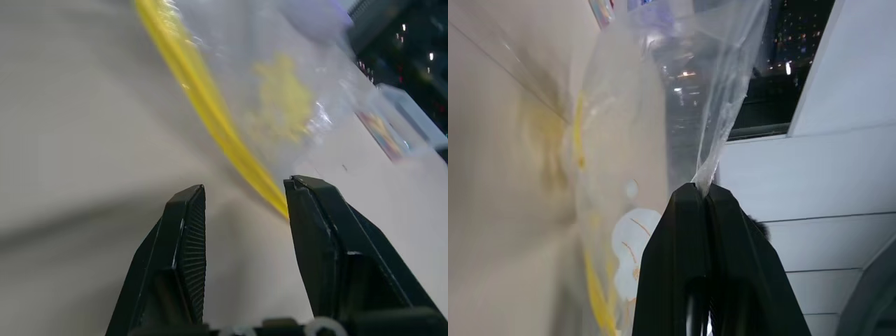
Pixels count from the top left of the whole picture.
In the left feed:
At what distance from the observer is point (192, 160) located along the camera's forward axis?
0.509 ft

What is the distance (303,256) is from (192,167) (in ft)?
0.289

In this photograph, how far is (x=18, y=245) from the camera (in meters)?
0.095

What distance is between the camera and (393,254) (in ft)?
0.199

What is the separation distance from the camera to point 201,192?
3.80 inches

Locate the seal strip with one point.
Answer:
(203, 98)

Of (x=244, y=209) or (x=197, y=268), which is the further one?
(x=244, y=209)

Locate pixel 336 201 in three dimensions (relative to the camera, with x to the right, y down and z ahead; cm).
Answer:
(2.9, 0.9, 7.0)

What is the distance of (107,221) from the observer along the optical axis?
4.53 inches

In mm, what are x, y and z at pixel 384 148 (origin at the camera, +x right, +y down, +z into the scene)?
(233, -27, 390)

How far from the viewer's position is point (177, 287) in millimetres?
63

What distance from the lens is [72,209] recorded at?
0.362ft

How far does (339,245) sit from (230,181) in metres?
0.099

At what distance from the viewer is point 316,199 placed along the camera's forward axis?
0.073 metres

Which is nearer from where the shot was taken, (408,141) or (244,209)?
(244,209)

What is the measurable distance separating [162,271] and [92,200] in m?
0.070

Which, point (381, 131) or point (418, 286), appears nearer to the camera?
point (418, 286)
